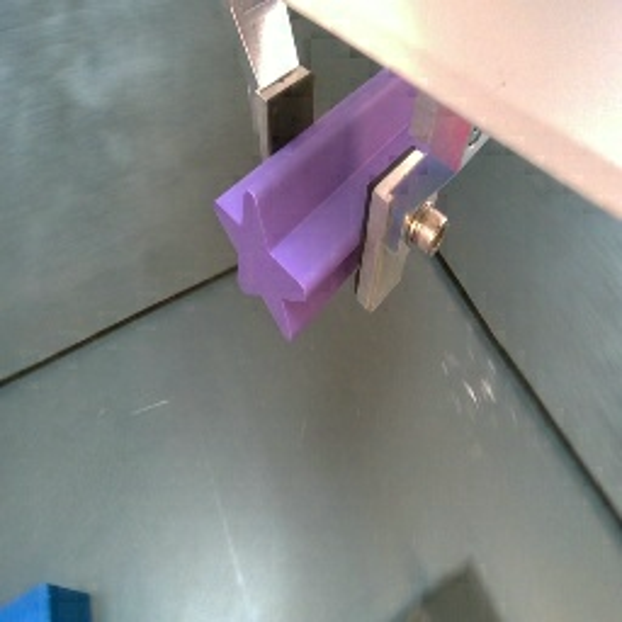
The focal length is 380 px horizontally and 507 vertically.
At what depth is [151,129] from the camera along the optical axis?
1.037ft

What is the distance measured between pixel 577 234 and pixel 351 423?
0.21m

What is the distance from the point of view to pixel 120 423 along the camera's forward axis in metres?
0.30

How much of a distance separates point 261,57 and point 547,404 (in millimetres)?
294

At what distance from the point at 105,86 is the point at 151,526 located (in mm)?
257

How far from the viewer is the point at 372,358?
12.87 inches

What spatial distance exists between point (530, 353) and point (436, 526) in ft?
0.44

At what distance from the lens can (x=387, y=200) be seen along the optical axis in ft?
0.34

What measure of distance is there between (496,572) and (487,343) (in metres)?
0.14

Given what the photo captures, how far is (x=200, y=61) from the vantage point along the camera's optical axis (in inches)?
12.58

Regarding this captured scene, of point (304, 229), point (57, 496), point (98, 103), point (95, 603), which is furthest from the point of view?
point (98, 103)

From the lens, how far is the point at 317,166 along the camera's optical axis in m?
0.13

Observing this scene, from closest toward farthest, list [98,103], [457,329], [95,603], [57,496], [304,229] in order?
[304,229] → [95,603] → [57,496] → [98,103] → [457,329]

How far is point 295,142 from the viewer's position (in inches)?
5.09

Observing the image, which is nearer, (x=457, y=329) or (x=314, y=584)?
(x=314, y=584)

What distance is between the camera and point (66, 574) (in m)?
0.26

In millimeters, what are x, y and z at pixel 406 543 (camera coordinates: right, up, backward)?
(72, -121, -265)

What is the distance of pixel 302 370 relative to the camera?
0.32 meters

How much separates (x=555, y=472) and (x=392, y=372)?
13.2 cm

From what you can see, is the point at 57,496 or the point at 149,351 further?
the point at 149,351

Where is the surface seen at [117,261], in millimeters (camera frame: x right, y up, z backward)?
(-159, 34, -324)

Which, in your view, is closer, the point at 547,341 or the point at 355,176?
the point at 355,176

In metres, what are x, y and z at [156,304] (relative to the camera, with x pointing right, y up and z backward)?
(-0.135, 0.006, -0.348)
